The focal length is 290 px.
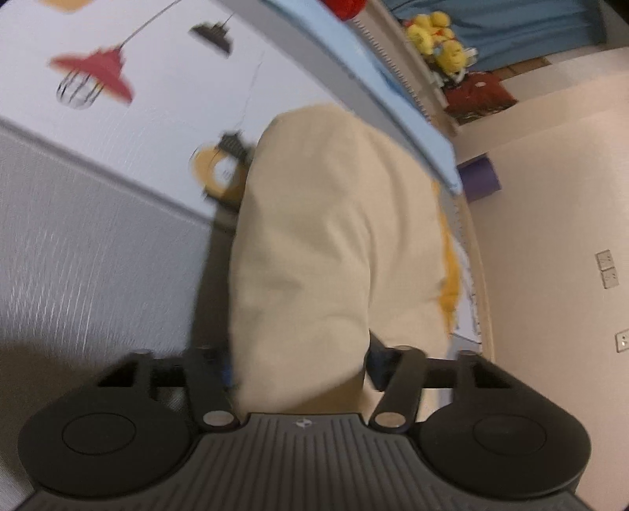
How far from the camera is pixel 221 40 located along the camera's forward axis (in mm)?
224

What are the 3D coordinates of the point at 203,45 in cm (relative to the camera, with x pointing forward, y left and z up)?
(20.3, 9.6, 20.4)

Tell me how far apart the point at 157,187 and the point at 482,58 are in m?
2.205

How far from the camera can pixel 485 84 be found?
107.2cm

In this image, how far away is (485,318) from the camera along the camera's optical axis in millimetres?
825

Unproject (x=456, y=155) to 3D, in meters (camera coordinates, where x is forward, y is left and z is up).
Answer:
(1.315, -0.789, 0.574)

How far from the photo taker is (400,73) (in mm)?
1043

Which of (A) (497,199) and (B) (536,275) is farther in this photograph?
(A) (497,199)

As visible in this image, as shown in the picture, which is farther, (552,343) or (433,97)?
(433,97)

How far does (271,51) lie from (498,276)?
1.354 m

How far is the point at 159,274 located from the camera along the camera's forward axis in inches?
5.40

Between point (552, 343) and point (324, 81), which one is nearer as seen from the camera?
point (324, 81)

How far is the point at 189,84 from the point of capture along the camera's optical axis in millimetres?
180

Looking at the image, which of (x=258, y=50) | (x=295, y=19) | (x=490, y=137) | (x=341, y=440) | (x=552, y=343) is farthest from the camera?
(x=490, y=137)

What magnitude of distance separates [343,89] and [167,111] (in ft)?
1.260

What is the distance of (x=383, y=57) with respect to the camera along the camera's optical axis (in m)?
0.922

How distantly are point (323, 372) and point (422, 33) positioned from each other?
1361 millimetres

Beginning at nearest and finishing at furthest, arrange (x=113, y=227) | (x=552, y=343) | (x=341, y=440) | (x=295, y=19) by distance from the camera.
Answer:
(x=341, y=440) → (x=113, y=227) → (x=295, y=19) → (x=552, y=343)

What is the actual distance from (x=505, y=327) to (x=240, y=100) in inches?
53.81

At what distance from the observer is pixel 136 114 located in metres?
0.141

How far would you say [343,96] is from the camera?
428 mm

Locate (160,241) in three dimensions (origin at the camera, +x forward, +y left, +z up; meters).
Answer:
(0.141, 0.077, 0.012)

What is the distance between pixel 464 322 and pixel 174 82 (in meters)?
0.770
